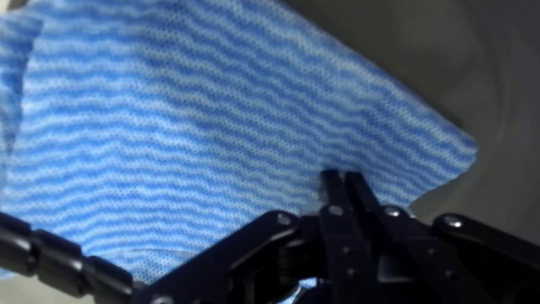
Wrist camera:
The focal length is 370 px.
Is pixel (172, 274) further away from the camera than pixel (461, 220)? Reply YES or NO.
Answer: NO
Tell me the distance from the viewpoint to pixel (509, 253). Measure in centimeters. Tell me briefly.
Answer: Roughly 10.3cm from the viewpoint.
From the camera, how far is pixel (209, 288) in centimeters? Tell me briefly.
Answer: Looks like 9.0cm.
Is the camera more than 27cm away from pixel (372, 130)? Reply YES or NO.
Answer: NO
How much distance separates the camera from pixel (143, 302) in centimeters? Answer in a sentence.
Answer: The camera is 8.4cm from pixel (143, 302).
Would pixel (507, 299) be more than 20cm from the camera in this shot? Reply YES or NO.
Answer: NO
